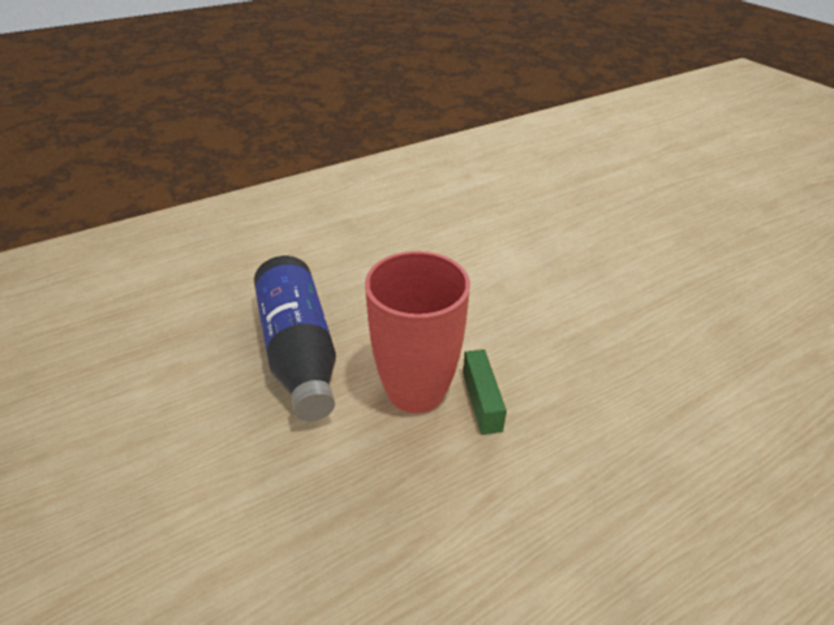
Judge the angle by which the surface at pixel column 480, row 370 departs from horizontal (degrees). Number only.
1
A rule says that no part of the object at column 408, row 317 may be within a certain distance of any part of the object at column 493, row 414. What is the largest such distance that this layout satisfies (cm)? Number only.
1.1
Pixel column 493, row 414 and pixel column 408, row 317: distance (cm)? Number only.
10.8
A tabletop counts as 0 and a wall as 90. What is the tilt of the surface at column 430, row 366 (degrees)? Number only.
86
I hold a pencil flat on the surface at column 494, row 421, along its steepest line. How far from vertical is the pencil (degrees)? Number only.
0
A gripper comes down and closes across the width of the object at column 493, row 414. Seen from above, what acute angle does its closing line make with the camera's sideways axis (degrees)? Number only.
10
